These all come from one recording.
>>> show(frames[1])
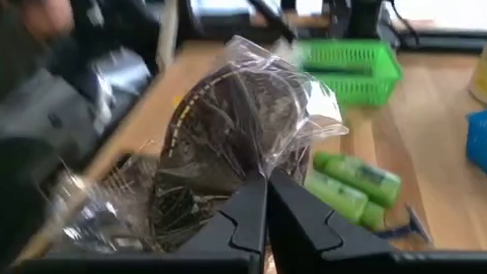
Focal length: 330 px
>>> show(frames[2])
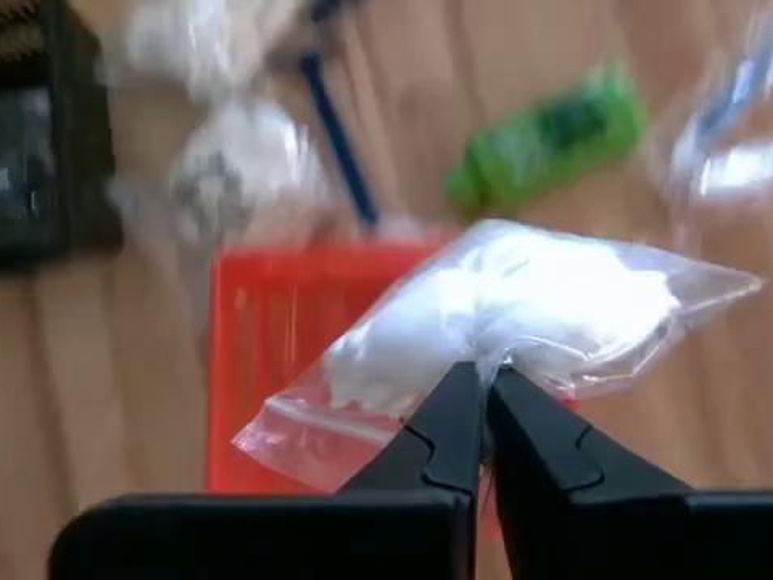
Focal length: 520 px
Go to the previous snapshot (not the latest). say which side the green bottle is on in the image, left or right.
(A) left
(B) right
B
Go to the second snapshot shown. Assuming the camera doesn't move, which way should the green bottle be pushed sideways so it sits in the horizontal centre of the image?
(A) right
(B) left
B
